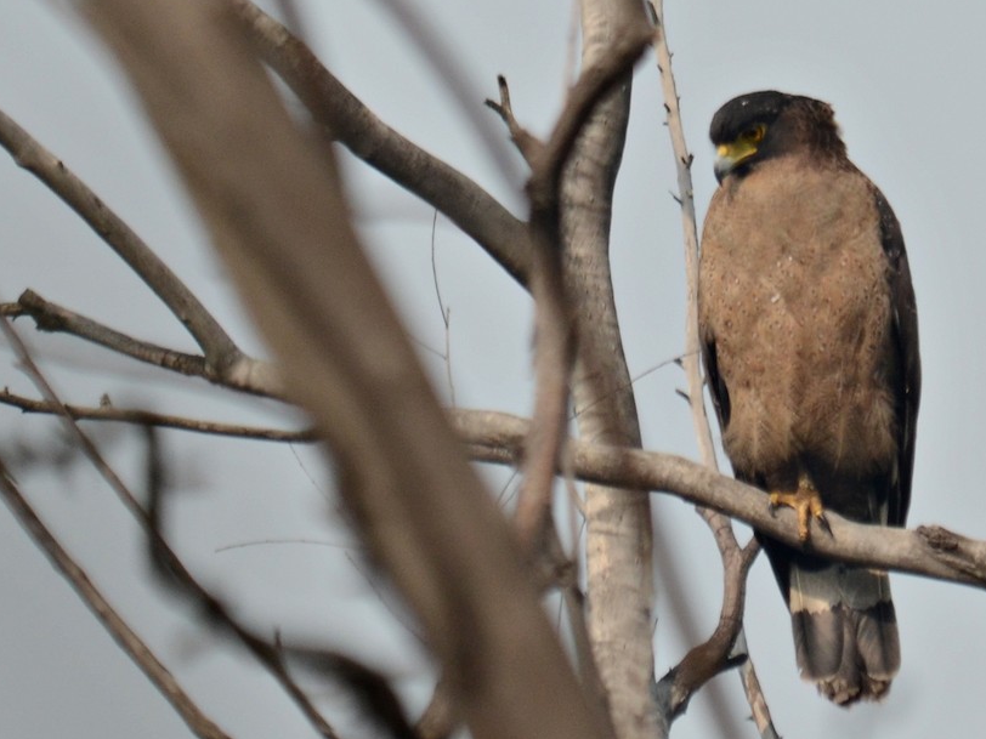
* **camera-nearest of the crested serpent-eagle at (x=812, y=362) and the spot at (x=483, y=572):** the spot at (x=483, y=572)
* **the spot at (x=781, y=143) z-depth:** 2590 millimetres
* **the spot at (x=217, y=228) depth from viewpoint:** 1058 millimetres
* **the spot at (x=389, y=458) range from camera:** 1059 millimetres
